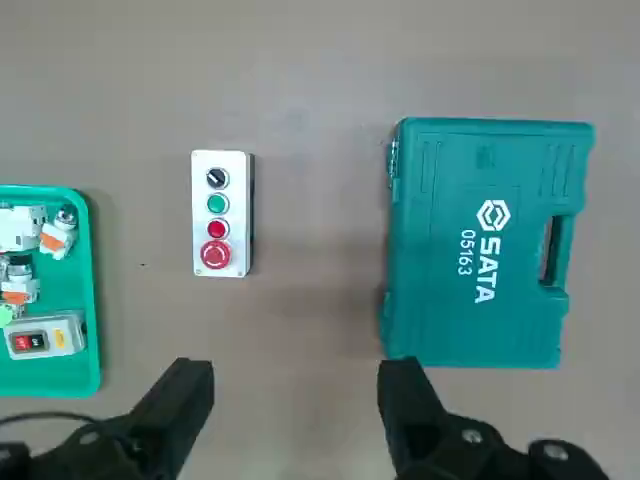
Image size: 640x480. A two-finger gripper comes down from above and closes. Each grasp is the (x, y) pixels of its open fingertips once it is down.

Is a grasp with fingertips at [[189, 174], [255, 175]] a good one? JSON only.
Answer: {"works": false, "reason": "off_balance"}

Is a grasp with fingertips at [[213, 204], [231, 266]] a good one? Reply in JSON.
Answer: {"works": false, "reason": "too_narrow"}

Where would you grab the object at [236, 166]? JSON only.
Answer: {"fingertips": [[191, 224], [253, 232]]}

